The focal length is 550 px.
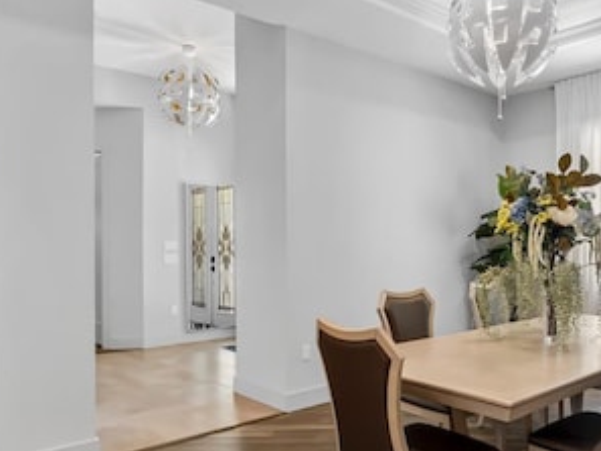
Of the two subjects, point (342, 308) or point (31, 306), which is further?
point (342, 308)

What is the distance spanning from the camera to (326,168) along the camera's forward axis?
4.39 metres

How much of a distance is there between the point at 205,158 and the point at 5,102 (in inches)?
169

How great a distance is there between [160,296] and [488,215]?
12.9 feet

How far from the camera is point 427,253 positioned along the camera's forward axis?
16.5 feet

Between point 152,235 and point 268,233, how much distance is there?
3007 mm

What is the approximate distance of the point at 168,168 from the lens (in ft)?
23.3

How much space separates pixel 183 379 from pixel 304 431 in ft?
6.07

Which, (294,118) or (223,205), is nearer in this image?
(294,118)

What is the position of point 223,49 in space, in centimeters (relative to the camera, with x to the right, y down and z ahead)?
(-68, -169, 570)

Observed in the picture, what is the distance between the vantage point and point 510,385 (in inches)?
73.4

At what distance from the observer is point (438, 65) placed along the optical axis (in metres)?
4.93

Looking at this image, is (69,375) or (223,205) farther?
(223,205)

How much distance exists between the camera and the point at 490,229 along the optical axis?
5214 mm

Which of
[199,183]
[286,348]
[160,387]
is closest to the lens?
[286,348]

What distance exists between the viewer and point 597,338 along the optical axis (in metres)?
2.57

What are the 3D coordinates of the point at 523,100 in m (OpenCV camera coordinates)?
(2.37, -1.33, 5.61)

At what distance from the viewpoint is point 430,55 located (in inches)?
184

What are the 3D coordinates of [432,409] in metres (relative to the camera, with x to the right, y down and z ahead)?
(0.67, 0.94, 2.70)

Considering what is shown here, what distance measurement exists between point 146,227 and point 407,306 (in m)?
4.47

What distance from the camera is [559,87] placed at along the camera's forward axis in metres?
5.10

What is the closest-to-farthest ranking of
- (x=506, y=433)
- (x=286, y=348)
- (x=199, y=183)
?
(x=506, y=433) → (x=286, y=348) → (x=199, y=183)

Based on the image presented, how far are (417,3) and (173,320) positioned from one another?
15.4 feet
